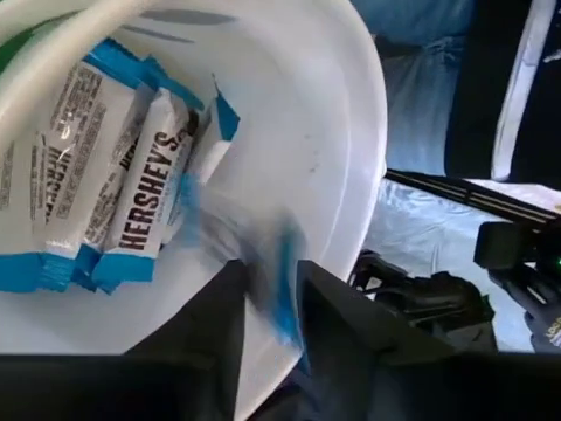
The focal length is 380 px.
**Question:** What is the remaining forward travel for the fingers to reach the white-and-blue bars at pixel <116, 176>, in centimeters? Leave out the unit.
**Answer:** 5.1

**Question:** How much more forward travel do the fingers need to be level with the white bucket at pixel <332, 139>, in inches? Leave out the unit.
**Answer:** 2.0

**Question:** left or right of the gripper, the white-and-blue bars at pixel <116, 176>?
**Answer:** left

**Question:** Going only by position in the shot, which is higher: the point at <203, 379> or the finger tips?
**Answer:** the finger tips

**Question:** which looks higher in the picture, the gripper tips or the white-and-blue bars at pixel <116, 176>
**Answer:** the white-and-blue bars at pixel <116, 176>

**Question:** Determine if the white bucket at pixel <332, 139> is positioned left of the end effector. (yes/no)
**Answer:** no

